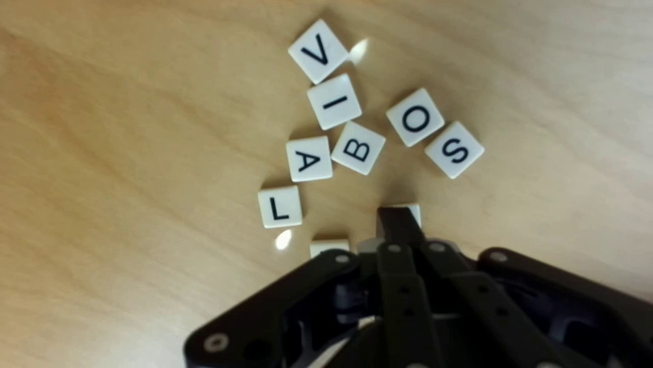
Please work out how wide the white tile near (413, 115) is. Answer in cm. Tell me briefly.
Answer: The width of the white tile near (413, 115) is 1.9 cm.
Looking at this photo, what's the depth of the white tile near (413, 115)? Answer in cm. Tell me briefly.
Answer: The camera sees the white tile near (413, 115) at a depth of 15.8 cm.
